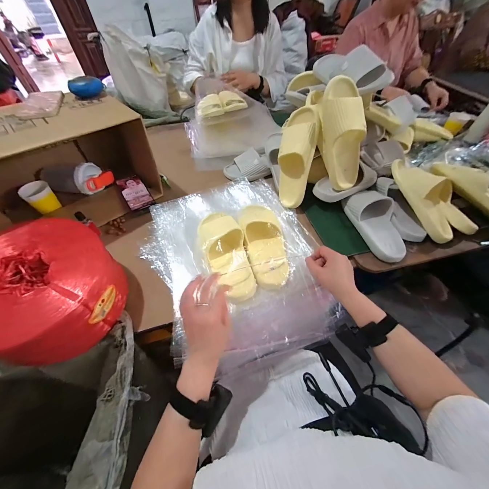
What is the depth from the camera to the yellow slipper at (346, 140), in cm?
58.6
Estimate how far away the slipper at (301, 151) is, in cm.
63.0
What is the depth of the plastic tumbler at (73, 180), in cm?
69.8
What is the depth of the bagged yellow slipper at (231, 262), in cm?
51.2
